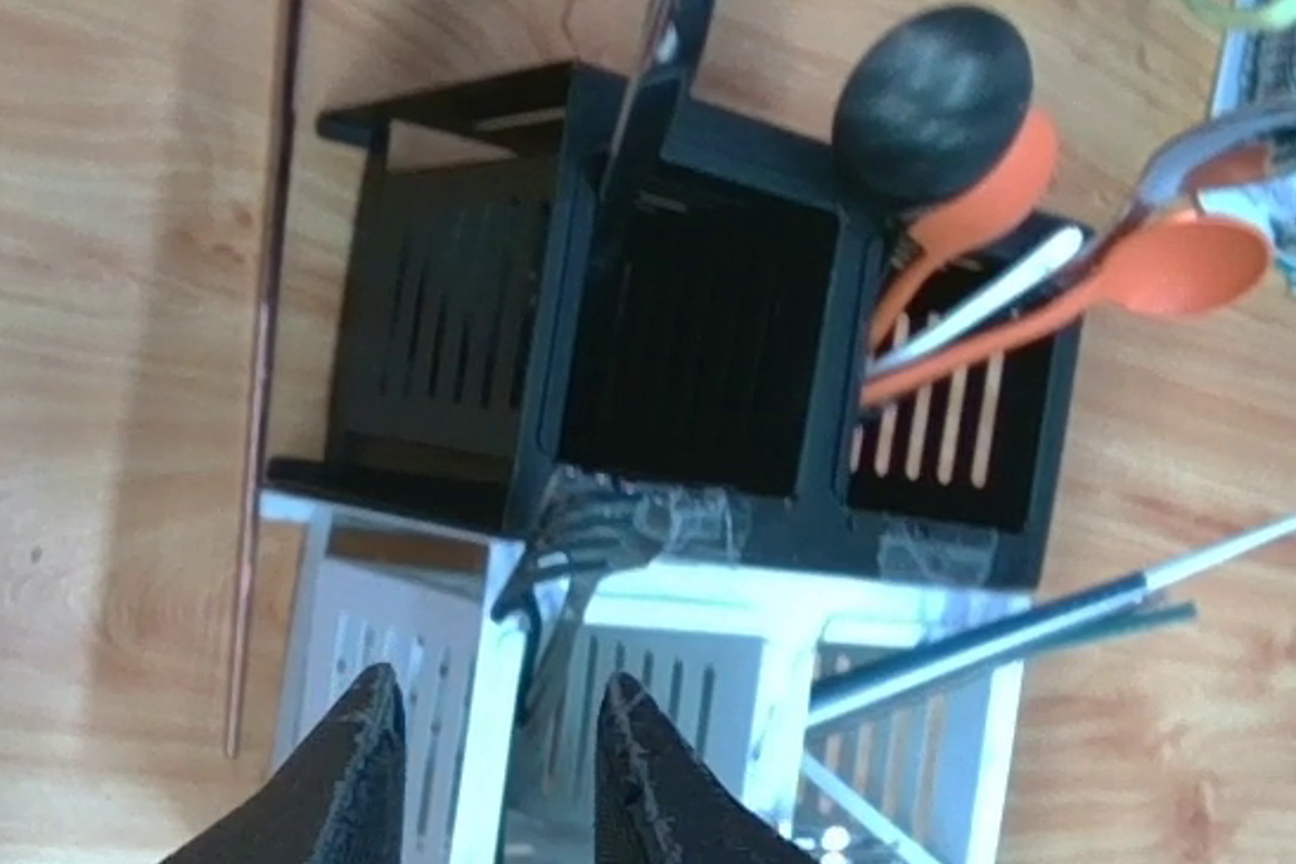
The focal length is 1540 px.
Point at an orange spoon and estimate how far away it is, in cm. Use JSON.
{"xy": [986, 211], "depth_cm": 36.9}
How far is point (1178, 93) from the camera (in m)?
0.666
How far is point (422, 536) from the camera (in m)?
0.415
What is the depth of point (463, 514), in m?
0.369
